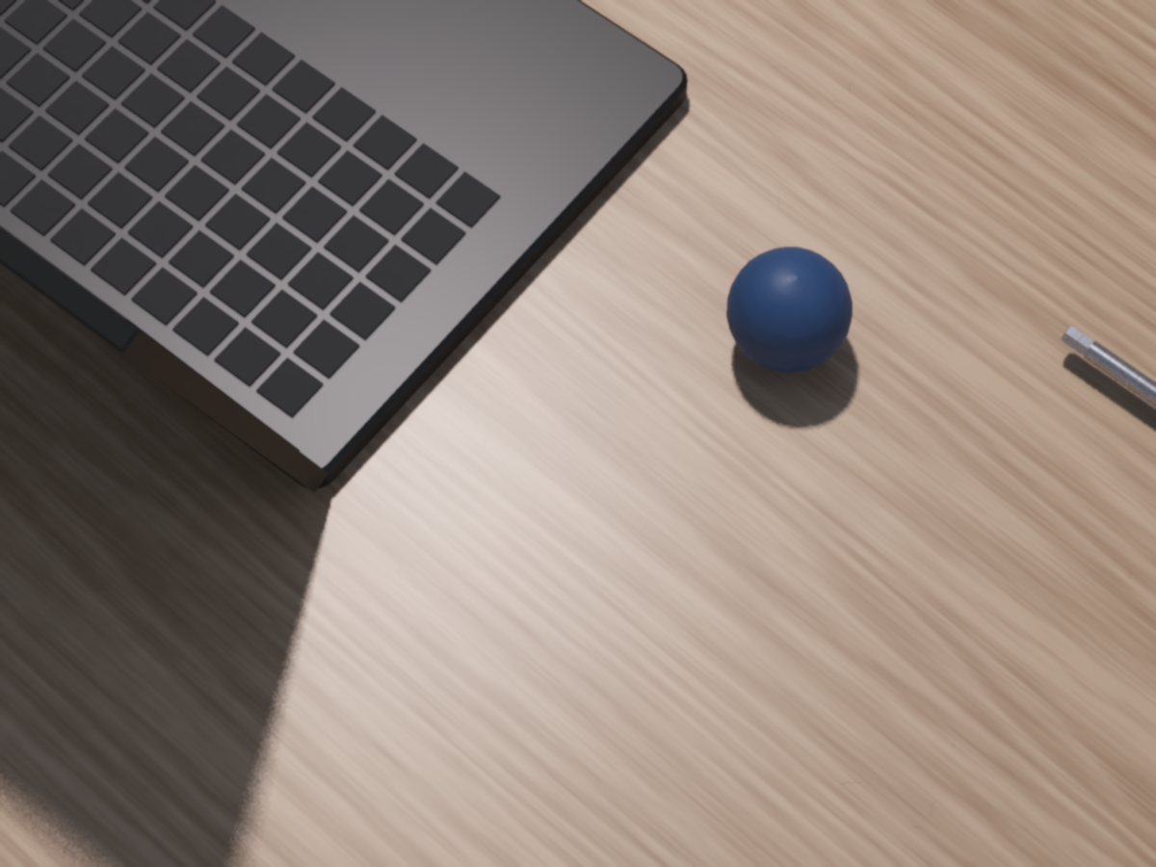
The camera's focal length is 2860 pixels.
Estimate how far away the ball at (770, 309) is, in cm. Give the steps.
Real size ≈ 4.2 cm
Endpoints: (726, 309), (852, 309)
Size in the image = 852 - 726 = 126 px
Depth = focal length * real size / size in the image = 2860 * 4.2 / 126 = 95.3 cm
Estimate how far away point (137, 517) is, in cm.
95.9
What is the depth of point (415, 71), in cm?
102.6
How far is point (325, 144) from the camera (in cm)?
101.1
